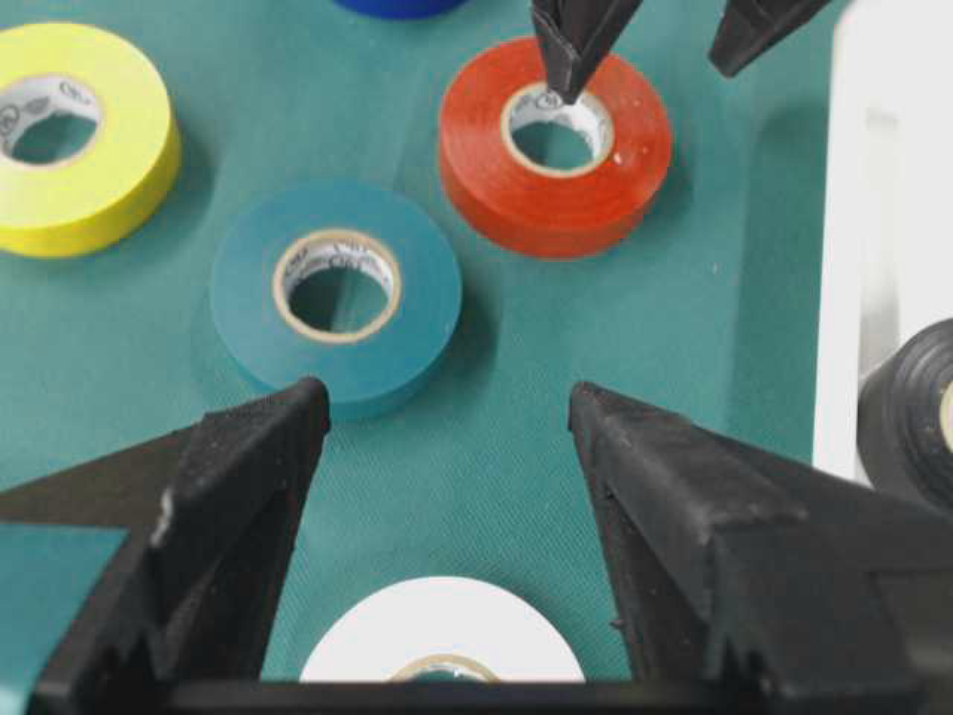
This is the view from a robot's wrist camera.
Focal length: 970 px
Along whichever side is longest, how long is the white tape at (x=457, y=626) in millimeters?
56 mm
